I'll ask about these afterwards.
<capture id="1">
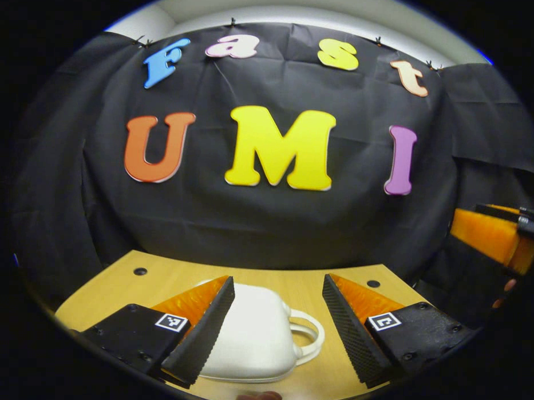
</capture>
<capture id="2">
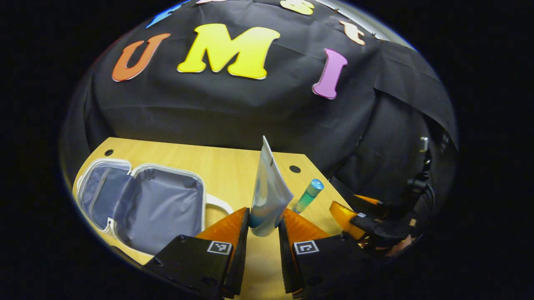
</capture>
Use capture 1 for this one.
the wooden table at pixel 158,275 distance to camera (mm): 477
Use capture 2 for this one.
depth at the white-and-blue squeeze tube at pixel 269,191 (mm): 89
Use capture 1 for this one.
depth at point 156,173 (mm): 549
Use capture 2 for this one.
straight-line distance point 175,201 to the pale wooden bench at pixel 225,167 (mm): 222
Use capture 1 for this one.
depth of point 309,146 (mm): 529
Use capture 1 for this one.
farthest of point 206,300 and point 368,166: point 368,166
